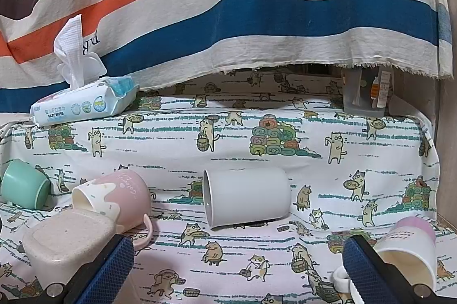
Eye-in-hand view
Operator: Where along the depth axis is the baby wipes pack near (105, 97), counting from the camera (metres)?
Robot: 0.365 metres
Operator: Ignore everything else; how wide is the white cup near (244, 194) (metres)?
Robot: 0.072 metres
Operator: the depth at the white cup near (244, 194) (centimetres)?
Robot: 31.8 centimetres
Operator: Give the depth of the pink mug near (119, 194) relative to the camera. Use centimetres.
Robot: 28.6 centimetres
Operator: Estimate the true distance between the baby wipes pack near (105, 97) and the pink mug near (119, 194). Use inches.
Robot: 7.2 inches
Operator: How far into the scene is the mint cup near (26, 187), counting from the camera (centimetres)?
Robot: 35.4 centimetres
